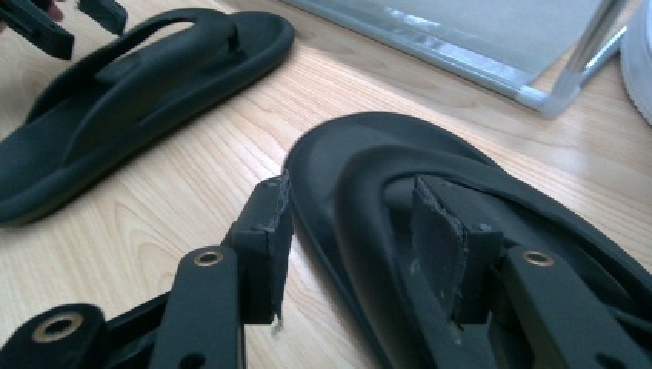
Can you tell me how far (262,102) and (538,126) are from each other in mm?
201

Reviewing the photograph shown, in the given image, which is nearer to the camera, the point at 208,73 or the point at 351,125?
the point at 351,125

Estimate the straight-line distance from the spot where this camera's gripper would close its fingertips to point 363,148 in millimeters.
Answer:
109

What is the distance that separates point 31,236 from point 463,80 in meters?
0.329

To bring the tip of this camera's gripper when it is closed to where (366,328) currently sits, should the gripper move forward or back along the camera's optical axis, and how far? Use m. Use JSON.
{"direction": "forward", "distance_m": 0.041}

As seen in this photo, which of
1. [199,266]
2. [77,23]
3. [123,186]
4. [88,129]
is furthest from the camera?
[77,23]

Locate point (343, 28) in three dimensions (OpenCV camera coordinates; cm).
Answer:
(1.8, -14.8, 31.7)

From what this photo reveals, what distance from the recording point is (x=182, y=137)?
26.4 centimetres

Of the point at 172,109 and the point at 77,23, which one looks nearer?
the point at 172,109

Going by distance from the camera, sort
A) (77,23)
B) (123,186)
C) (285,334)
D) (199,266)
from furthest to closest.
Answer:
(77,23), (123,186), (285,334), (199,266)

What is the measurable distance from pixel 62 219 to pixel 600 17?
348 millimetres

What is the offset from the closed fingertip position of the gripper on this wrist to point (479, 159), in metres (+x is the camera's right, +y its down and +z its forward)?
(0.084, -0.022, 0.090)

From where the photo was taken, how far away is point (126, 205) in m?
0.233

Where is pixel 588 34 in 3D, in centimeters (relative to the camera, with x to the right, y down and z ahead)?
(13.8, -7.8, 17.4)

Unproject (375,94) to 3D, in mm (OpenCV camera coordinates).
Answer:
(39, -69, 257)

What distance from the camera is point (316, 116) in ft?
0.833

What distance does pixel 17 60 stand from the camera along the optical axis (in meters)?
0.392

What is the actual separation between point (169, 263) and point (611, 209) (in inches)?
9.75

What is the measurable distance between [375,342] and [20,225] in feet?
0.851

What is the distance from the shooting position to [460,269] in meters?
0.073

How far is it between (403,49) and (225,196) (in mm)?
186

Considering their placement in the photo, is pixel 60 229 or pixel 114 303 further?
pixel 60 229

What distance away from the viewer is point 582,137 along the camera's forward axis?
0.204 metres

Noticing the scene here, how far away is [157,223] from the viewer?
219mm

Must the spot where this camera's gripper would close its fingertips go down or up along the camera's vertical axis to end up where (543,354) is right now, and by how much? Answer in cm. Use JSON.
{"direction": "down", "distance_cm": 2.0}

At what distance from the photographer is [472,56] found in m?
0.256

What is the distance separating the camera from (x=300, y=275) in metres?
0.182
